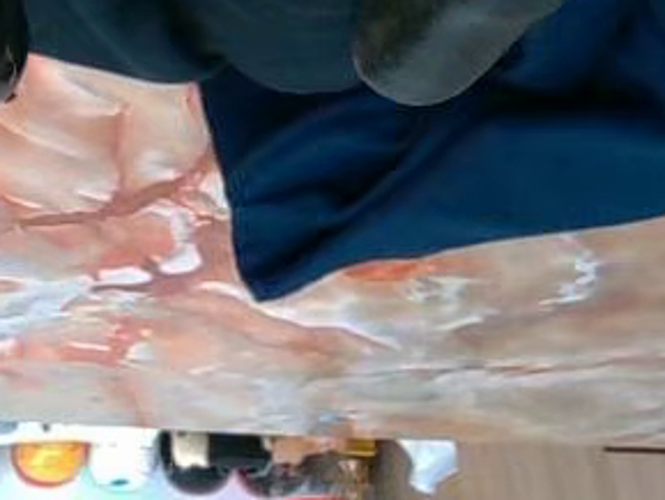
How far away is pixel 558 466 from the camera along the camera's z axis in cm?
99.2

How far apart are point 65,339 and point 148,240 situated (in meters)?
0.146

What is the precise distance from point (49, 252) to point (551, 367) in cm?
31.2

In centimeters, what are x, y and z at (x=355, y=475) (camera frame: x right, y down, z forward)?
(2.6, 30.4, 130.0)

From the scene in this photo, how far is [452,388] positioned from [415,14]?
524 millimetres

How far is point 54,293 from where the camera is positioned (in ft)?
1.369

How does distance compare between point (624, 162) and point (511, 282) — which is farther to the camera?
point (511, 282)

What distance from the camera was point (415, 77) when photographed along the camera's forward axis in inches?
3.73

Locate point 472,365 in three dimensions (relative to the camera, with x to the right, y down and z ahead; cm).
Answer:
(7.7, 6.4, 55.0)

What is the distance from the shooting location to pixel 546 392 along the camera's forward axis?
24.25 inches

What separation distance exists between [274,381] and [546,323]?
0.166m

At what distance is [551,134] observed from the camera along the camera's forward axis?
0.632ft

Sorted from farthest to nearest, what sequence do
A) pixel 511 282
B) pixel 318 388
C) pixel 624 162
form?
pixel 318 388
pixel 511 282
pixel 624 162

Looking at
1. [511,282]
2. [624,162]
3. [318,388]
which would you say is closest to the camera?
[624,162]

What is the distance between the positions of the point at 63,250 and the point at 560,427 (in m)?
0.454

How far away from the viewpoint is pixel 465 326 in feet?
1.604

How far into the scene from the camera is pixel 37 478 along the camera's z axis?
4.084ft

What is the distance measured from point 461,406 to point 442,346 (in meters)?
0.136

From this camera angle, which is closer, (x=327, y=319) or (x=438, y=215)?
(x=438, y=215)

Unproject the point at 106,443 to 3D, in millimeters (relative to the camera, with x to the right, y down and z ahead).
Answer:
(-310, 266, 1256)

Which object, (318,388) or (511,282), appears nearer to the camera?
(511,282)

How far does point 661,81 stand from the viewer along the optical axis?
0.185m

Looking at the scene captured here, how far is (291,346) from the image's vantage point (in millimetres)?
505
